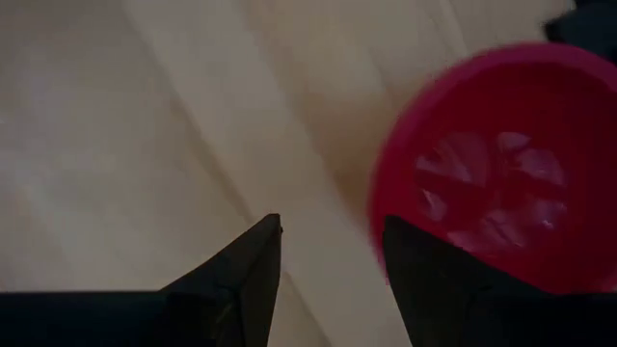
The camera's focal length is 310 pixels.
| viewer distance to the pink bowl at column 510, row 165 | 12.0 centimeters |
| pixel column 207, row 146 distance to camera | 16.5 centimeters |
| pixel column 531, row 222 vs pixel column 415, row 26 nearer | pixel column 531, row 222 |
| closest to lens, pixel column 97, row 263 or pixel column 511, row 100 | pixel column 511, row 100 |
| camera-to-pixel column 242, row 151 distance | 16.5 centimeters |
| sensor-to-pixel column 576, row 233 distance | 11.3 centimeters |
